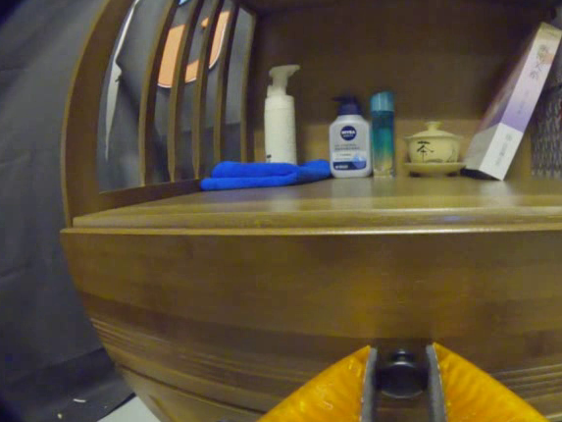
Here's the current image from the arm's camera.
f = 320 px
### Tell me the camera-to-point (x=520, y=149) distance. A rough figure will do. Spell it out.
Three hundred sixty-four millimetres

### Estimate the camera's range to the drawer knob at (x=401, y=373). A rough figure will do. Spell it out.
One hundred twelve millimetres

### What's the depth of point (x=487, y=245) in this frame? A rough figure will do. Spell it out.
One hundred seven millimetres

